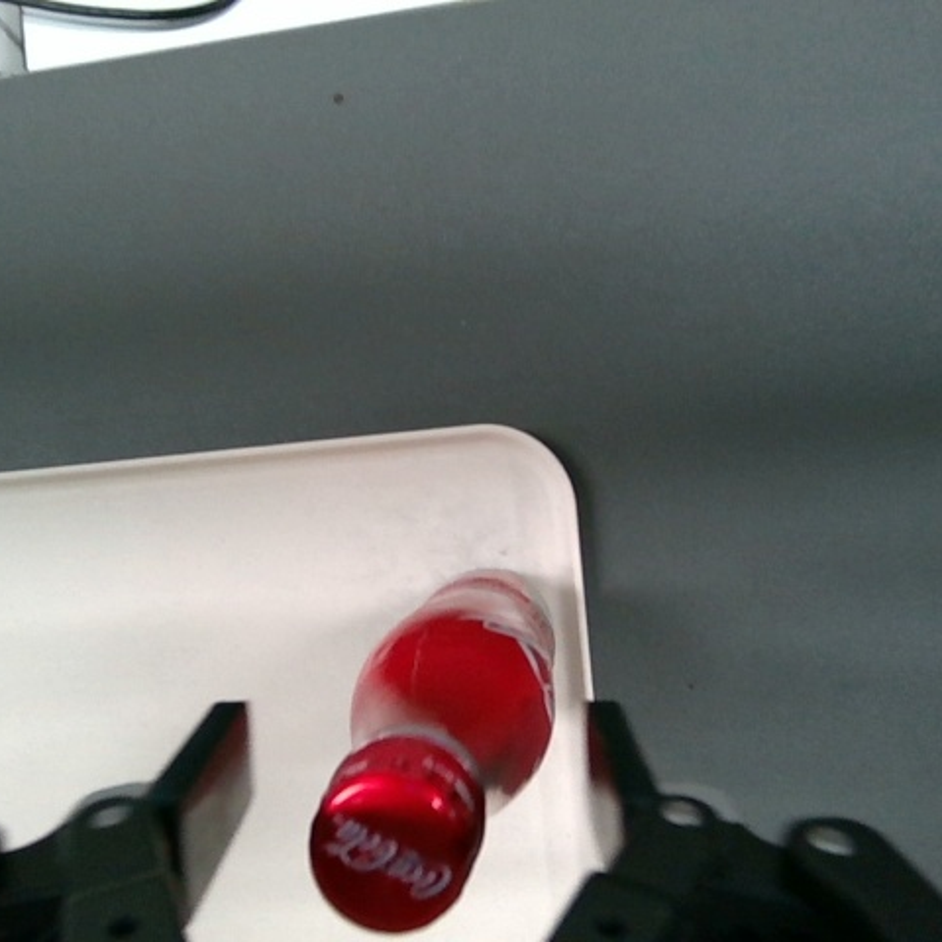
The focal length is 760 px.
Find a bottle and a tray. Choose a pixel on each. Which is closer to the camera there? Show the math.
Bottle: pixel (452, 711), depth ~ 17.1 cm
Tray: pixel (34, 628), depth ~ 31.0 cm
Compare the depths: 17.1 < 31.0
Closer: bottle
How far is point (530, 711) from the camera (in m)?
0.191
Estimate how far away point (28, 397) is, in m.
0.313
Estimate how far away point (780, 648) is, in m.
0.274
